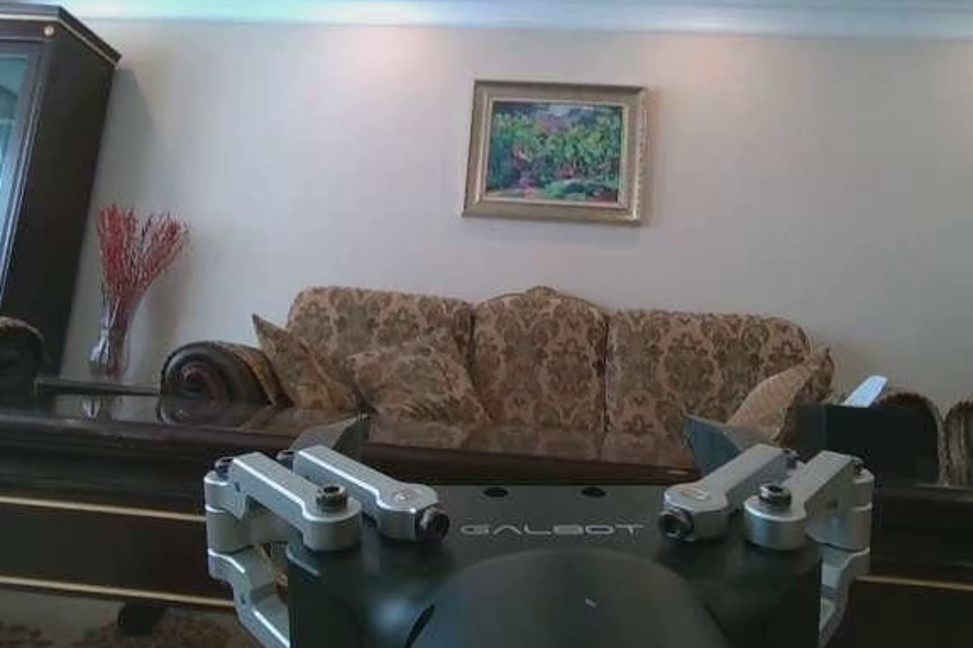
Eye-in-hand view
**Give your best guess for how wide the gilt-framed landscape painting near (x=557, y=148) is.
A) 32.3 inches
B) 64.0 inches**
A

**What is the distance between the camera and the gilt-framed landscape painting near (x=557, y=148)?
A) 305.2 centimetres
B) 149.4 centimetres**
A

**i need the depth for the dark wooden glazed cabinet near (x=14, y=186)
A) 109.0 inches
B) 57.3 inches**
A

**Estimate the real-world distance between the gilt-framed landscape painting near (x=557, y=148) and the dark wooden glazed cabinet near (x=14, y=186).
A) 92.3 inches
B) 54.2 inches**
A

